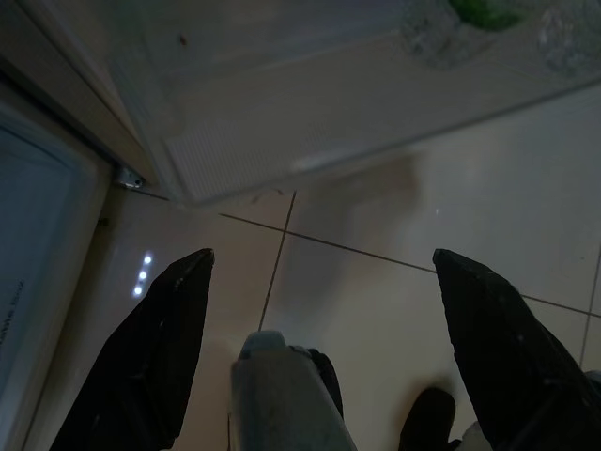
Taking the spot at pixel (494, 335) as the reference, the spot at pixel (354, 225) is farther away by 54.2 cm.
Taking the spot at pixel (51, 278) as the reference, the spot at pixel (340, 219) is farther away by 17.9 cm.
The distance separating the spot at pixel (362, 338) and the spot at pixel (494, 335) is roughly 55.3 cm.
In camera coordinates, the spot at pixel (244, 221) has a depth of 59.2 cm.
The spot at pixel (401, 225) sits 63.5 cm from the camera.
